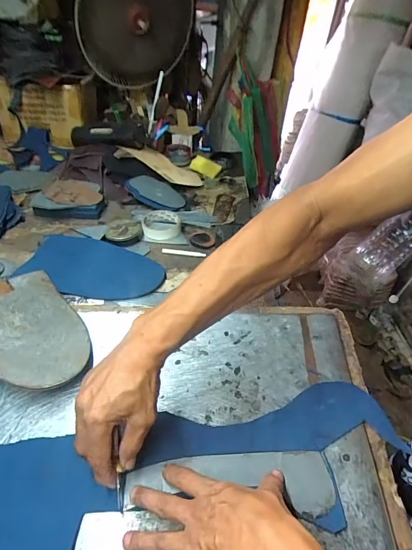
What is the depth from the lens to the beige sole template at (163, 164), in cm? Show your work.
Edges: (118, 147), (201, 186)
True size across the line of sight ~ 25.6 cm
Apparent size = sqrt((201 - 118)**2 + (186 - 147)**2) = 92 px
Focal length ~ 340 px
Depth = focal length * true size / apparent size = 340 * 25.6 / 92 = 94.6 cm
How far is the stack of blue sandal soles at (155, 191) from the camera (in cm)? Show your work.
Edges: (126, 181), (185, 206)
True size across the line of sight ~ 16.4 cm
Apparent size = sqrt((185 - 126)**2 + (206 - 181)**2) = 64 px
Depth = focal length * true size / apparent size = 340 * 16.4 / 64 = 87.1 cm
